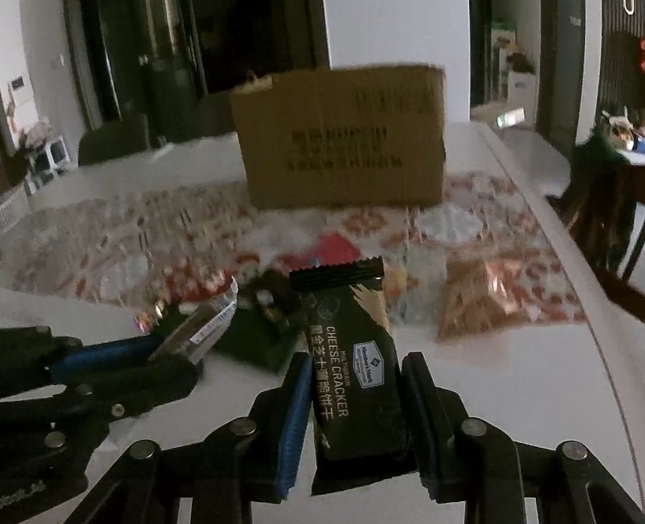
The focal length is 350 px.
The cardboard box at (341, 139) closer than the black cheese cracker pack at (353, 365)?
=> No.
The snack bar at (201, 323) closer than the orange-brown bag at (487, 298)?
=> Yes.
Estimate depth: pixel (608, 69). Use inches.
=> About 56.8in.
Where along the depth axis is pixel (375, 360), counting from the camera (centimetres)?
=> Approximately 11.6cm.
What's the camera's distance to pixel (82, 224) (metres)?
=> 0.528m, roughly.
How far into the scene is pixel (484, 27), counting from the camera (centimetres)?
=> Roughly 299.5cm from the viewpoint.
